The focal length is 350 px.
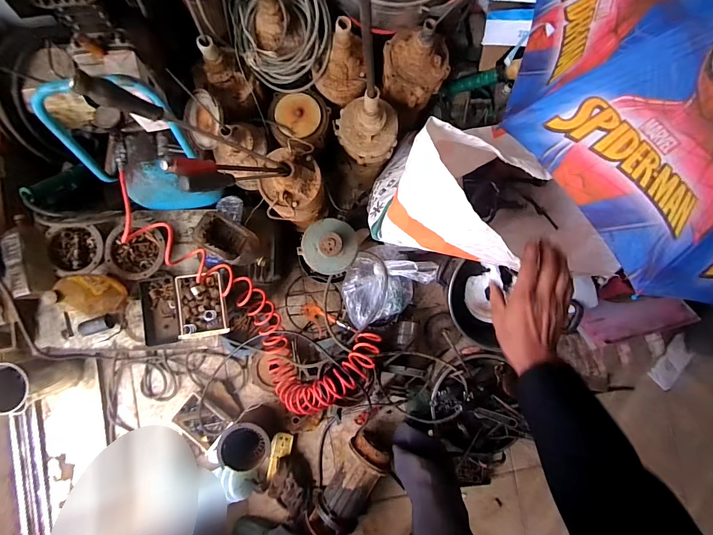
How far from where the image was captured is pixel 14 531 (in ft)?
3.626

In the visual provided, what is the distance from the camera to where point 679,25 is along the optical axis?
1.569 ft

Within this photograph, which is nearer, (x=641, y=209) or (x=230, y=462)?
(x=641, y=209)

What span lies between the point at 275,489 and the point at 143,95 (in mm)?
1157

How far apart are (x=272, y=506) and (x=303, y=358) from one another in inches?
19.75

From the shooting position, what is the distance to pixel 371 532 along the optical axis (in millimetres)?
1217

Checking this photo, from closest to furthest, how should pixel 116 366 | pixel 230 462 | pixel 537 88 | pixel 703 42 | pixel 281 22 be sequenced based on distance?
pixel 703 42
pixel 537 88
pixel 281 22
pixel 230 462
pixel 116 366

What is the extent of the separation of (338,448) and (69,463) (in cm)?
86.1

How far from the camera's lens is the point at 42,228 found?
92.2 cm

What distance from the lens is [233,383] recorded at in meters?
1.192

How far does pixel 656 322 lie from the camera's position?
1.146 metres

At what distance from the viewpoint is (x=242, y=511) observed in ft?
3.883

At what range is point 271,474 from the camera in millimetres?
1160

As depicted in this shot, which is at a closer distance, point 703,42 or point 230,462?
point 703,42

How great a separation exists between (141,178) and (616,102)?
981 millimetres

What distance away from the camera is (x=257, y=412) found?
3.675 feet

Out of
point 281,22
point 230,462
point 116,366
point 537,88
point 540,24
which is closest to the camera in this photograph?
point 537,88

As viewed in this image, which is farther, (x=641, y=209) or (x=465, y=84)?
(x=465, y=84)

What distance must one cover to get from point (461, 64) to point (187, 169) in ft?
2.749

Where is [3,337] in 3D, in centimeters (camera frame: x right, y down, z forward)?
(-92.8, 18.4, 95.4)

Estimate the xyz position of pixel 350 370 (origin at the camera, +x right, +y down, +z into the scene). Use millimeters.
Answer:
(-17, 292, 1011)

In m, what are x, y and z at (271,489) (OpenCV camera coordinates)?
(-0.273, 0.715, 1.157)

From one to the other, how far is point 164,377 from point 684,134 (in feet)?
4.576
